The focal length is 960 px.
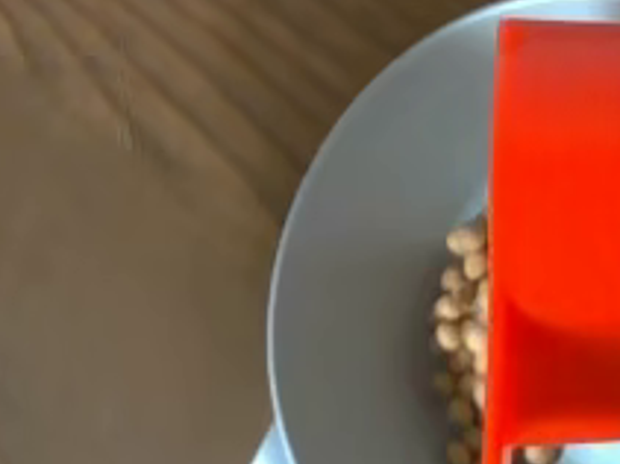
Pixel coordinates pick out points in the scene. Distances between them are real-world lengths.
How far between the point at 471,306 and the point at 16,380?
0.747 ft

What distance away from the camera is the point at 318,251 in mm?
204

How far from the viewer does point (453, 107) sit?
197 millimetres

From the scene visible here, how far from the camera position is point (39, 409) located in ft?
1.221

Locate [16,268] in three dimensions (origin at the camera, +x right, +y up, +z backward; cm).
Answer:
(-11.0, -1.5, -39.2)

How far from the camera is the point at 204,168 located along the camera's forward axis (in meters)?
0.339

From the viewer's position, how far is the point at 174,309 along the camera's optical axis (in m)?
0.337

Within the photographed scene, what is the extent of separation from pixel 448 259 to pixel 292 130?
110 mm

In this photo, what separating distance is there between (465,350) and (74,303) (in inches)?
7.70

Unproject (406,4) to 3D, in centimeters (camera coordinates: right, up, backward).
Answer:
(3.1, 6.9, -29.6)

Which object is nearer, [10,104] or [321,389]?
[321,389]

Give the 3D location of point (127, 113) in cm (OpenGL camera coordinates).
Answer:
(-6.3, 4.2, -36.6)

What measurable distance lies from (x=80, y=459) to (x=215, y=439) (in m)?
0.064

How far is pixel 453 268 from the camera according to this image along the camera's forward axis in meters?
0.217

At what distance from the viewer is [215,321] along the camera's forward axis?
32.5 cm

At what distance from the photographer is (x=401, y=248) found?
0.704ft

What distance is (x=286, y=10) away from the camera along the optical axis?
0.327 m

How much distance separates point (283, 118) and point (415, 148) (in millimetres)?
122

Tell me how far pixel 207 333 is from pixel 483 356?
0.137 m
